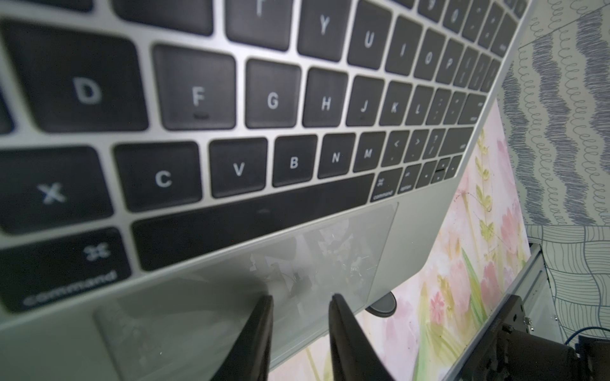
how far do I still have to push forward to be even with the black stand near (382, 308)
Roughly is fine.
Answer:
0.05 meters forward.
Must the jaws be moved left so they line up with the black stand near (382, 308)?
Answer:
no
